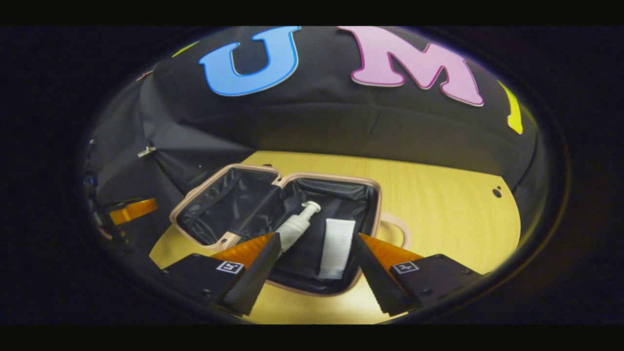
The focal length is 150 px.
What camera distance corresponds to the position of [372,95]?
10.12 inches

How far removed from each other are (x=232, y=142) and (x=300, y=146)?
33.1cm

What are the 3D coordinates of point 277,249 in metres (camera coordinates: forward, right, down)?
(0.135, -0.035, 0.072)

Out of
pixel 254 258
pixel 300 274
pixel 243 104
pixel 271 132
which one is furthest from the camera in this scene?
pixel 271 132

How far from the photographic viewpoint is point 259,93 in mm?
312

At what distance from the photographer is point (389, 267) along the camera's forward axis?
73mm

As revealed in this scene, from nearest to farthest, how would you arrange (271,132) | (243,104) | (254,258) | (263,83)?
(254,258), (263,83), (243,104), (271,132)

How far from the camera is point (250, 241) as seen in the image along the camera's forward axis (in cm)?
12.1

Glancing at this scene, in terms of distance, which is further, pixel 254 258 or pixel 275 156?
pixel 275 156

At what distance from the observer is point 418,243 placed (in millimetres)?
226

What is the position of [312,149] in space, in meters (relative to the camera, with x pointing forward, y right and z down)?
(0.511, 0.001, -0.152)

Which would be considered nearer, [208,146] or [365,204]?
[365,204]

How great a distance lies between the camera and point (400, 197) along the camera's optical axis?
0.336m

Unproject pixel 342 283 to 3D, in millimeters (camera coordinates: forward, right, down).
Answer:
(172, 47, 167)

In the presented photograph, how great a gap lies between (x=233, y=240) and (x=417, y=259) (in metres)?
0.264

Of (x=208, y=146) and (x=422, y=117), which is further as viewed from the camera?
(x=208, y=146)

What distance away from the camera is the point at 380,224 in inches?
11.08

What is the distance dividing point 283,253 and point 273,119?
1.381 feet

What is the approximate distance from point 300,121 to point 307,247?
379 millimetres

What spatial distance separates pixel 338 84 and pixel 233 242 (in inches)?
17.14

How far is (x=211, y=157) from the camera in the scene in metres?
0.573

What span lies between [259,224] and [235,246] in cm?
17.0

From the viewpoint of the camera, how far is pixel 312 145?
49.1cm
